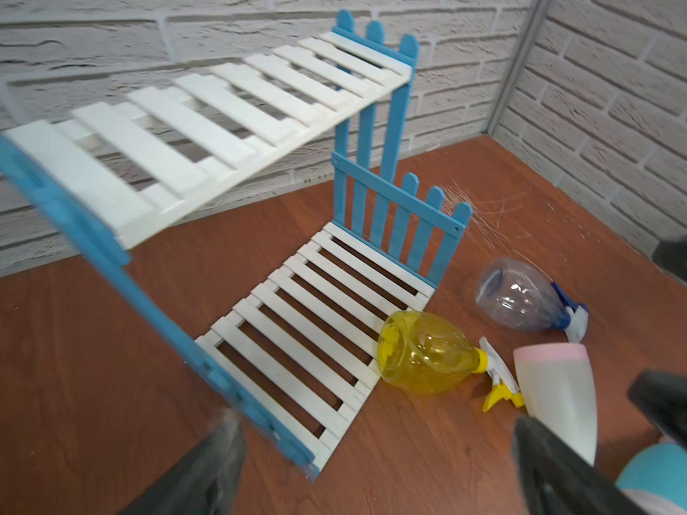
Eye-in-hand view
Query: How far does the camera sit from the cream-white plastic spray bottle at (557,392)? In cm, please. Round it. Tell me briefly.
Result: Looks like 35 cm.
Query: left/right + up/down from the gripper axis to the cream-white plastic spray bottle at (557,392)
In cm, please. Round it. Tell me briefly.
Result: Go 21 cm to the right and 20 cm down.
